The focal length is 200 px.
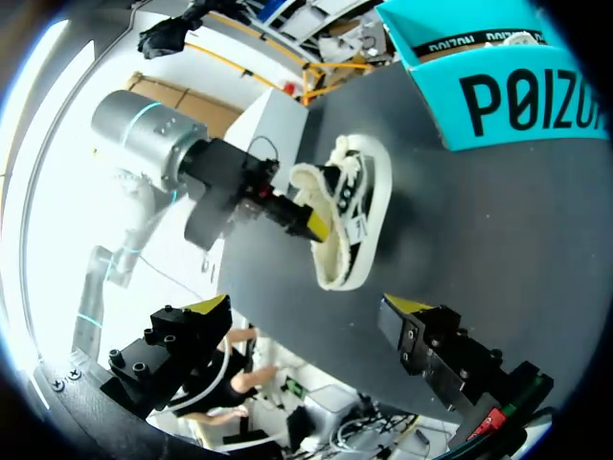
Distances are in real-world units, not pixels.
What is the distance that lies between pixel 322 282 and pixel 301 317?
129 millimetres

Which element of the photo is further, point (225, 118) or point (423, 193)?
point (225, 118)

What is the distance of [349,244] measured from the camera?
0.264m

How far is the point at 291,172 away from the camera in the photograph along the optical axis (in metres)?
0.267

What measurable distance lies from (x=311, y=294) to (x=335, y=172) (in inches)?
9.00

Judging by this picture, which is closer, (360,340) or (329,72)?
(360,340)

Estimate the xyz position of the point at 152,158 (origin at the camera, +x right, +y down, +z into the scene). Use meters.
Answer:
(-0.162, -0.073, 0.160)

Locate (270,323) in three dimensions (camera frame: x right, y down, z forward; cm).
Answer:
(-8.6, 22.9, 44.3)

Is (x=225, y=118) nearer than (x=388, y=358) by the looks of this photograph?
No

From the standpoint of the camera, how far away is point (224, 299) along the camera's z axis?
100 mm

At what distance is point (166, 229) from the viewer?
1290 millimetres

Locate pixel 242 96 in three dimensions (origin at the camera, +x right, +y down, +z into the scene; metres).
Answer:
(-0.625, -1.291, 1.626)

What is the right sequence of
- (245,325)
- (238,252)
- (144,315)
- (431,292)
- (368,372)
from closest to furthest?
(431,292) → (368,372) → (238,252) → (144,315) → (245,325)

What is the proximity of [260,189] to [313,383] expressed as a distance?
57.39 inches

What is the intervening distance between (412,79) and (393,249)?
0.225 metres

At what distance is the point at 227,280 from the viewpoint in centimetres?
69.9

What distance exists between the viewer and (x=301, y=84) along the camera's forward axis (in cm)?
190.0

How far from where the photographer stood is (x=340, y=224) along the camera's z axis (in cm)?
24.8

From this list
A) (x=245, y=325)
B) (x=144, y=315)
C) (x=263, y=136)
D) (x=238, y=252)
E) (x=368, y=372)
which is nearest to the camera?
(x=368, y=372)

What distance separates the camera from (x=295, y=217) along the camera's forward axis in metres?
0.222

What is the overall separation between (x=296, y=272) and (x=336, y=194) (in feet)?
0.739

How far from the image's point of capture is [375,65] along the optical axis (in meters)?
1.262

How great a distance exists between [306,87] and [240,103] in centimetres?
67.5
